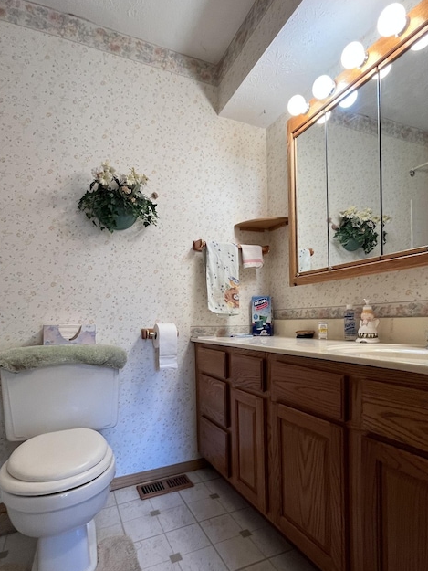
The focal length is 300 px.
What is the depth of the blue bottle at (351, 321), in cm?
140.3
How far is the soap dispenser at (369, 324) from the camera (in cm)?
129.6
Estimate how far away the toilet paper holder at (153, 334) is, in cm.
172.9
